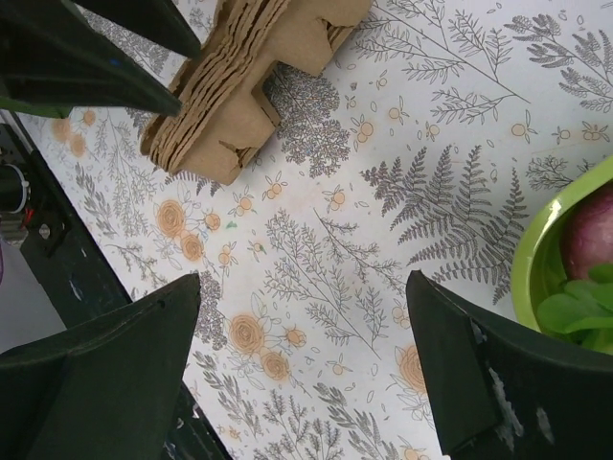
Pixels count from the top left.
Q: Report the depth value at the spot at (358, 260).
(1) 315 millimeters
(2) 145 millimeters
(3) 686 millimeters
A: (1)
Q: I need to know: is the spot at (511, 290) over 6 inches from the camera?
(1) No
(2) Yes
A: (2)
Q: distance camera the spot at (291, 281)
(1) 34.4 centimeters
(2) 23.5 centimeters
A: (1)
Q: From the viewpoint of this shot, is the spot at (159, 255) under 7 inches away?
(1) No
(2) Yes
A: (1)
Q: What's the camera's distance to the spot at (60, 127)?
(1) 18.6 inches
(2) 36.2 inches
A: (1)
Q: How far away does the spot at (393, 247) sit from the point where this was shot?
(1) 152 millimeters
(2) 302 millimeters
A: (2)
